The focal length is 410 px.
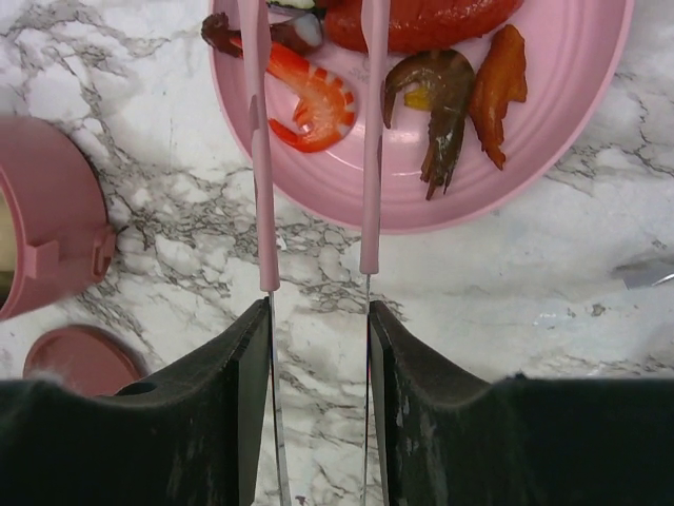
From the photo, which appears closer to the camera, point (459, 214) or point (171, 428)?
point (171, 428)

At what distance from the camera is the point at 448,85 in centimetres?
20.4

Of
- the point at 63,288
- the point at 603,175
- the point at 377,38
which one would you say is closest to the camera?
the point at 377,38

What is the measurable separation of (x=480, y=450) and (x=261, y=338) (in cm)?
8.0

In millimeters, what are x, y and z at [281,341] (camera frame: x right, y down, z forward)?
(-40, 58, 283)

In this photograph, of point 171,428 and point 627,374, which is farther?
point 627,374

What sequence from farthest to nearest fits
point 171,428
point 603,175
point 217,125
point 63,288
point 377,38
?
point 63,288 > point 217,125 > point 603,175 > point 377,38 > point 171,428

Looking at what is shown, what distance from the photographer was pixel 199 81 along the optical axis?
0.260 meters

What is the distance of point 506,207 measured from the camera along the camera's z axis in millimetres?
222

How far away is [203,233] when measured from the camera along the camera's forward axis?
0.930 ft

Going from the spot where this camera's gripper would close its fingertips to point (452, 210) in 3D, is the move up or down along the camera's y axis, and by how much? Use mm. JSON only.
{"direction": "up", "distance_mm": 43}

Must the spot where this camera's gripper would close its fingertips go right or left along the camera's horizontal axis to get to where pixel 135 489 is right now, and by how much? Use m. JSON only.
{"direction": "left", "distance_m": 0.020}

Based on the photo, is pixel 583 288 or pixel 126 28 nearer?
pixel 583 288

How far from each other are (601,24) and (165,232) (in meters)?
0.277

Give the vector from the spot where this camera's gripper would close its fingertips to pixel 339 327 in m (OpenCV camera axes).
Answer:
(0.005, 0.027, 0.119)

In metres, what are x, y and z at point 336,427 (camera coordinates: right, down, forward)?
(-0.003, 0.119, 0.285)

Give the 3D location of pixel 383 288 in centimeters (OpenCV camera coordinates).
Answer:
(2.7, 2.0, 25.3)

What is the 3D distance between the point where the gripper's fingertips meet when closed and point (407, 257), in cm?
10.7

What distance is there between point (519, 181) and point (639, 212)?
0.220 feet

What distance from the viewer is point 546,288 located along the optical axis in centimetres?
22.4

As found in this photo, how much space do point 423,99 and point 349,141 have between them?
0.156 feet

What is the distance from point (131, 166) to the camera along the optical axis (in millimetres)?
290

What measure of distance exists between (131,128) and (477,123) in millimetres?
228

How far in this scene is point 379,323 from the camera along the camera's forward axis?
0.116 meters

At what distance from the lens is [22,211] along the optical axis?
244 mm

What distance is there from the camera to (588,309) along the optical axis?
0.220m

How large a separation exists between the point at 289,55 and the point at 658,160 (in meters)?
0.191
